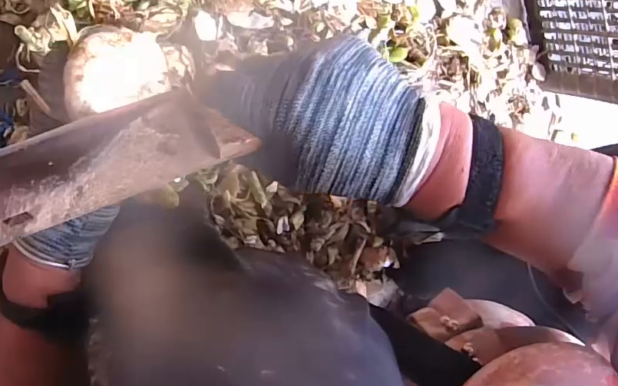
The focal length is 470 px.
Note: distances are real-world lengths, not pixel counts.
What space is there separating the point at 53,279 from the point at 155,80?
5.45 inches

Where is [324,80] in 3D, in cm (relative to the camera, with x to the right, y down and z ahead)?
(0.9, -5.8, 24.1)

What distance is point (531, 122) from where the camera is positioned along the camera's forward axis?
73.7cm

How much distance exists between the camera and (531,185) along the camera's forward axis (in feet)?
0.832

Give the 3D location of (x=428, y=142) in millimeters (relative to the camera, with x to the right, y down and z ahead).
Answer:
(67, -27, 255)

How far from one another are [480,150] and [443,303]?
16.2 centimetres

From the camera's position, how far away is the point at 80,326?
0.885 feet

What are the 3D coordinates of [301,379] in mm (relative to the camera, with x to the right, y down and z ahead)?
(0, 65, 155)

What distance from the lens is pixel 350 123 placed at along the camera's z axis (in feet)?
0.808

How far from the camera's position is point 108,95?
0.243 m

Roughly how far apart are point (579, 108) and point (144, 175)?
90.7 cm

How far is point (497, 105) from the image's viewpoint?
683 millimetres

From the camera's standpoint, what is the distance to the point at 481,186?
0.255 meters

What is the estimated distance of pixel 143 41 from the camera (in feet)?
0.831

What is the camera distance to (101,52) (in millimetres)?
241
